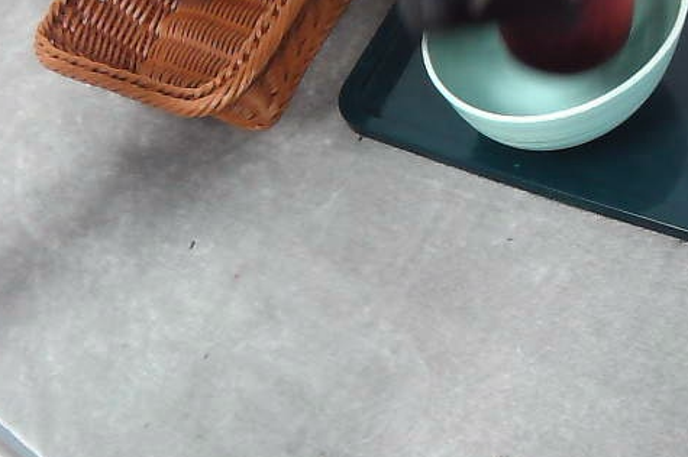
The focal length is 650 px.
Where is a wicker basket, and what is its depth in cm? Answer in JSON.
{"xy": [186, 47], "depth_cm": 45.6}
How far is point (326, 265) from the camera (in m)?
0.363
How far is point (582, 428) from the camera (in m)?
0.287
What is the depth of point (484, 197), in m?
0.345
